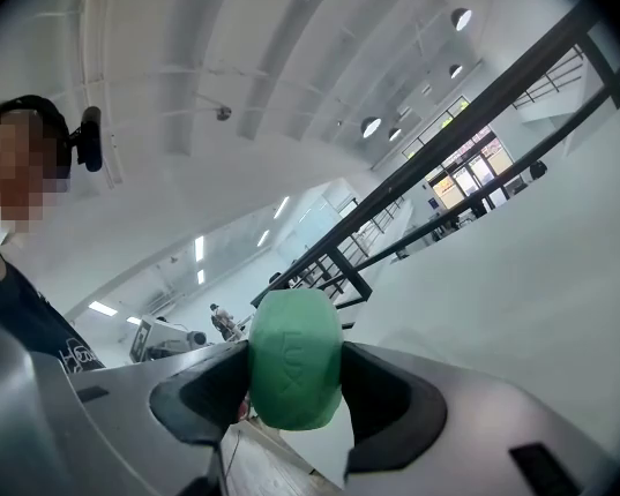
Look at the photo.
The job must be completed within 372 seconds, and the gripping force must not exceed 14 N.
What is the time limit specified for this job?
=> The time limit specified for this job is 372 seconds.
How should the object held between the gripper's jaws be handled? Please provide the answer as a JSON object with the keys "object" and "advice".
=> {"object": "green bar of soap", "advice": "Grip it firmly but gently so that it is not dented, and keep it dry so that it does not slip."}
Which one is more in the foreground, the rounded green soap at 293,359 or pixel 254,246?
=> The rounded green soap at 293,359.
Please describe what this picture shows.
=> The picture shows a gripper holding a green bar of soap in a bright white indoor space with dark railings, ceiling lights and a person partly visible at the left.
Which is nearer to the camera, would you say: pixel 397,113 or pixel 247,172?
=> Pixel 247,172.
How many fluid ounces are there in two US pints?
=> There are 32 US fluid ounces in two US pints.
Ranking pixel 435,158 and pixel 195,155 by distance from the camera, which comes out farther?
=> Pixel 195,155.
